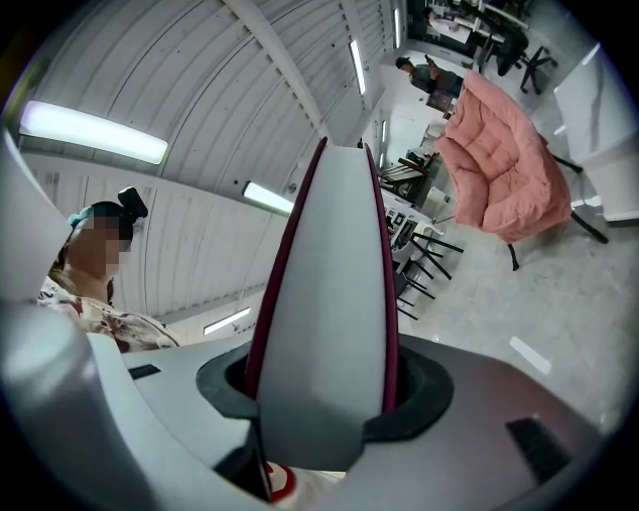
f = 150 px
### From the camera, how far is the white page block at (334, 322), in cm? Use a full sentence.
Looking through the camera, the white page block at (334, 322) is about 6.5 cm away.

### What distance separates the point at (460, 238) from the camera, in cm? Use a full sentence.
Relative to the camera, the point at (460, 238) sits at a depth of 151.7 cm.

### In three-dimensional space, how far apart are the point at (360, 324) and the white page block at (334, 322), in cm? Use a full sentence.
The white page block at (334, 322) lies at a distance from the point at (360, 324) of about 1.2 cm.

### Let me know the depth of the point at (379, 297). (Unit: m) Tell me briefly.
The depth of the point at (379, 297) is 0.070 m.

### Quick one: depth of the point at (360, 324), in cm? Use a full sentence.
Looking through the camera, the point at (360, 324) is about 6.5 cm away.

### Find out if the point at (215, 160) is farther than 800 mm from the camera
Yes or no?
yes

